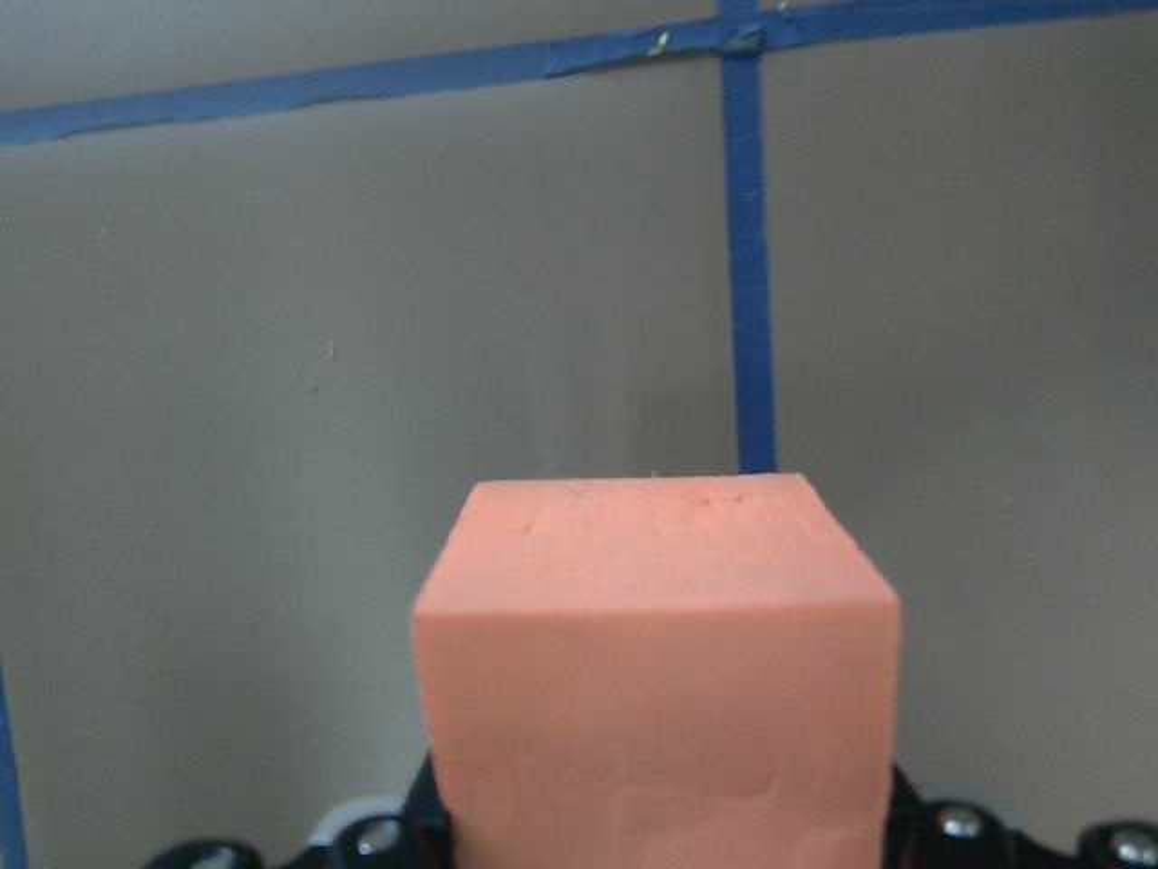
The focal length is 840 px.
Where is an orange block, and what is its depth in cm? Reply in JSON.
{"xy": [657, 659], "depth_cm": 9.9}
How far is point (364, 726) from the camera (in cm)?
25.1
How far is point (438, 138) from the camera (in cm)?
22.9
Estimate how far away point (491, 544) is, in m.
0.12
